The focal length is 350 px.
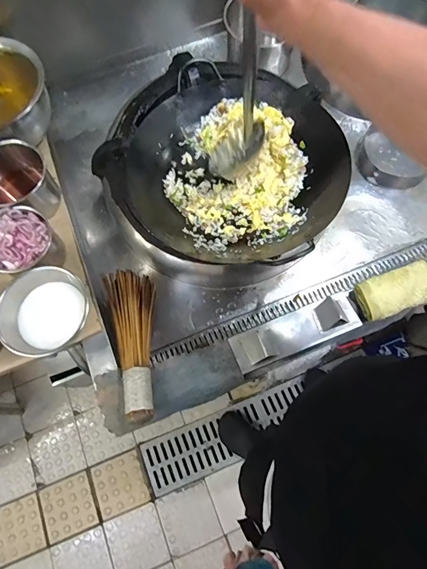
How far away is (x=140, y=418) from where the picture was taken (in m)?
0.599

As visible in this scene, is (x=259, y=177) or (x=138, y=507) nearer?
(x=259, y=177)

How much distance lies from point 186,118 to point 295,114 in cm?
23.6

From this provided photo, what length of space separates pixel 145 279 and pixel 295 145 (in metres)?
0.436

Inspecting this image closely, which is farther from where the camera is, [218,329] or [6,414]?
[6,414]

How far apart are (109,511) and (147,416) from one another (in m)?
0.932

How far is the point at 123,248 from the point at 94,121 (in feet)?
1.277

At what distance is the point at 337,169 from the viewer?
0.697 metres

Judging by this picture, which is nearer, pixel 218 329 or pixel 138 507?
pixel 218 329

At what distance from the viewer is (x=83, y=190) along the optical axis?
2.989 feet

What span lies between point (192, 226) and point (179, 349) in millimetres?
262

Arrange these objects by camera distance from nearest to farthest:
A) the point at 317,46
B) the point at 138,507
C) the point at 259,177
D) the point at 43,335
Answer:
1. the point at 317,46
2. the point at 43,335
3. the point at 259,177
4. the point at 138,507

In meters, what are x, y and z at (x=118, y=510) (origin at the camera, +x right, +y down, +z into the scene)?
(-0.341, 0.812, 1.273)

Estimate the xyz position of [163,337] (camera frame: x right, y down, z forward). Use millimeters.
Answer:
(-109, 115, 769)

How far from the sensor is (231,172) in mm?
778

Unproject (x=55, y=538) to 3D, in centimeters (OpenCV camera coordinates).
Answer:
(-55.5, 89.7, 124.8)

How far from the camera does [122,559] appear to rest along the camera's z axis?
122.5cm

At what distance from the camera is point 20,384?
4.550 ft

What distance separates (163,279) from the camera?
802mm

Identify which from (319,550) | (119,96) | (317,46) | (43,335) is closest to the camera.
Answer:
(317,46)

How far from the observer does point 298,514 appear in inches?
20.49

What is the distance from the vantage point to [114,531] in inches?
49.34

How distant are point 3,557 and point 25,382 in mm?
589
